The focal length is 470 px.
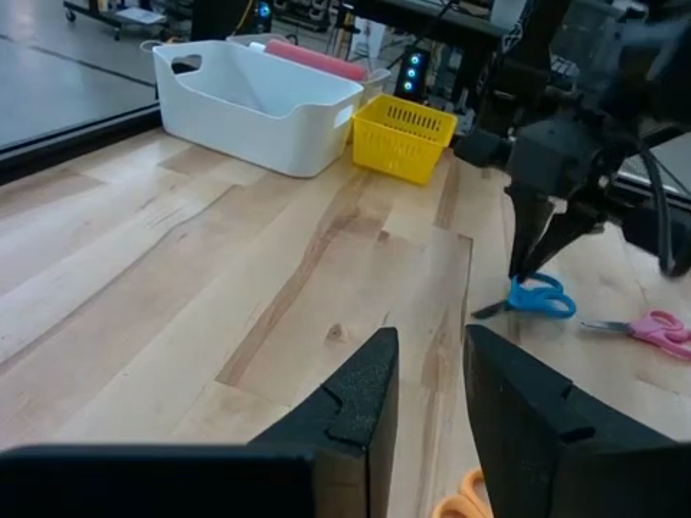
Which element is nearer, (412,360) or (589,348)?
(412,360)

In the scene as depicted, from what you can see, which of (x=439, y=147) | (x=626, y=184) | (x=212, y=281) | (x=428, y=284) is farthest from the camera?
(x=626, y=184)

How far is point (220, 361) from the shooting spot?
272mm

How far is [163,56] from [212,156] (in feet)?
0.37

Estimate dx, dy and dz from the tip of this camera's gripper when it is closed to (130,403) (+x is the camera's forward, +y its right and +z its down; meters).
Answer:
(0.131, -0.126, 0.051)

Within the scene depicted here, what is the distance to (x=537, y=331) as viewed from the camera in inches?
13.78

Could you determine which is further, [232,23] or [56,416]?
[232,23]

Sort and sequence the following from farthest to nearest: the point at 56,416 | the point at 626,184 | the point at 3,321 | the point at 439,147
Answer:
the point at 626,184 > the point at 439,147 > the point at 3,321 > the point at 56,416

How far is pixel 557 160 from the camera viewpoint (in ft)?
0.92

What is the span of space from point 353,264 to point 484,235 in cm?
16.8

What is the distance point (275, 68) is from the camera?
0.58 meters

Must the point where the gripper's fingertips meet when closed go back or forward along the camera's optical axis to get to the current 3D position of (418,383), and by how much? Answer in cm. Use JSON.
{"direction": "forward", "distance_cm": 17.6}

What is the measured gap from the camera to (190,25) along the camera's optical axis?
3.68 meters

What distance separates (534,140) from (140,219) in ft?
0.97

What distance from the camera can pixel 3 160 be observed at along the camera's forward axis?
1.232 ft

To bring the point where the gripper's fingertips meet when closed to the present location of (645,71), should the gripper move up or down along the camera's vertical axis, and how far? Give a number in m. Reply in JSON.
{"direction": "up", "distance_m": 0.129}

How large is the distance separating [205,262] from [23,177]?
0.569 ft

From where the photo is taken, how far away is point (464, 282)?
38.7 centimetres

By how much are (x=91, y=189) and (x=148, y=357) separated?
19.9 centimetres

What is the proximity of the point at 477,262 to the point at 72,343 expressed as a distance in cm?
31.3

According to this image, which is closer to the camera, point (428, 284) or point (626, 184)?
point (428, 284)

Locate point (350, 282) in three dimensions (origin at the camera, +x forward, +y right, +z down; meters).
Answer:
(0.358, 0.005, 0.018)

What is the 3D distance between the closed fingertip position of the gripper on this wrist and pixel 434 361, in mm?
203

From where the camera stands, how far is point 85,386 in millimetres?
244

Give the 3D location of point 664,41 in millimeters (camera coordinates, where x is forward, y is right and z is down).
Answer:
(240, 175, -120)

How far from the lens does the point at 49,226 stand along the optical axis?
1.134ft

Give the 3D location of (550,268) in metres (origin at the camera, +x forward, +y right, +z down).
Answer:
(0.440, 0.202, 0.009)
